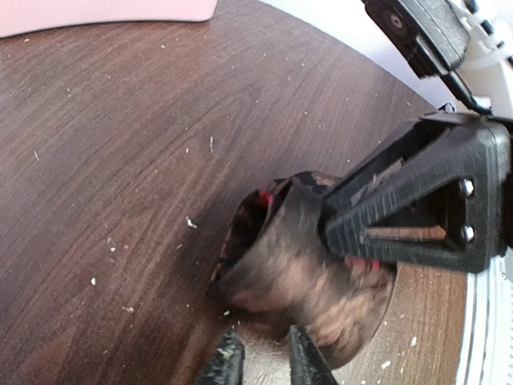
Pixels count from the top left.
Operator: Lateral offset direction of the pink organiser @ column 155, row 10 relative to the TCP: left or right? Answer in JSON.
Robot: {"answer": "left"}
